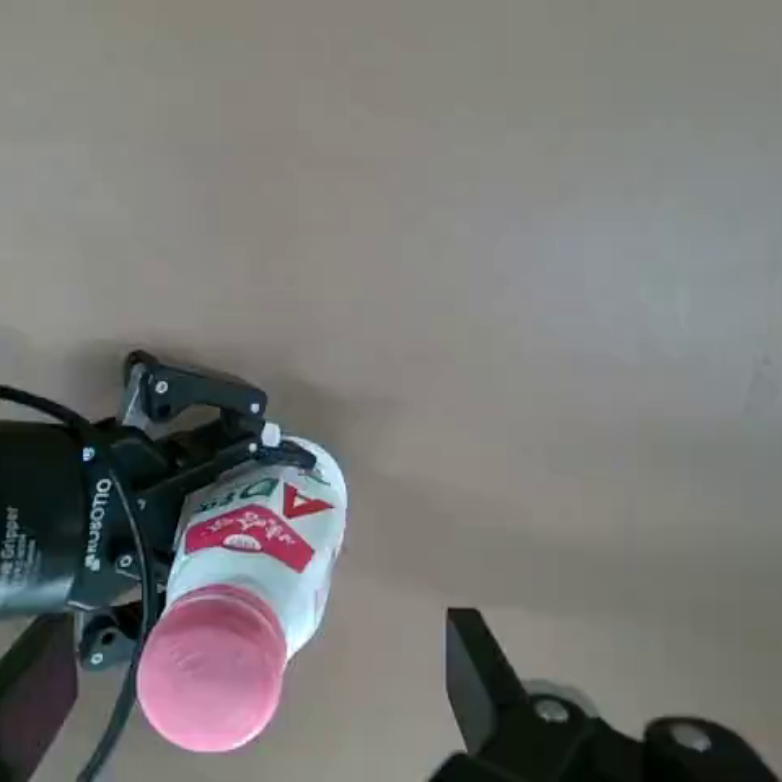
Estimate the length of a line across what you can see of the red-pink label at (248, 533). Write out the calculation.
Physical size ≈ 4.3 cm
Endpoints: (197, 524), (309, 544)
Size in the image = √((309 - 197)² + (544 - 524)²) = 114 px
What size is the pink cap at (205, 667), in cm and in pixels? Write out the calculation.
Physical size ≈ 4.1 cm
Endpoints: (141, 656), (281, 680)
Size in the image = √((281 - 141)² + (680 - 656)²) = 142 px
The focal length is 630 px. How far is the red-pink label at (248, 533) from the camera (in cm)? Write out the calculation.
Depth = focal length × physical size / size in the image = 630 × 4.3 / 114 = 23.8 cm
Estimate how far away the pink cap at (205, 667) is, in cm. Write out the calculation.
Depth = focal length × physical size / size in the image = 630 × 4.1 / 142 = 18.2 cm
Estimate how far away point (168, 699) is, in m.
0.18
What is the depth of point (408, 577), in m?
0.37
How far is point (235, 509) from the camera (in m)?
0.25
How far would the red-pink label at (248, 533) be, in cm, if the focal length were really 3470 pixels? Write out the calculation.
Depth = focal length × physical size / size in the image = 3470 × 4.3 / 114 = 130.9 cm
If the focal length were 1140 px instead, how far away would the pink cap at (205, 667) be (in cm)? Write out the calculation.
Depth = focal length × physical size / size in the image = 1140 × 4.1 / 142 = 32.9 cm
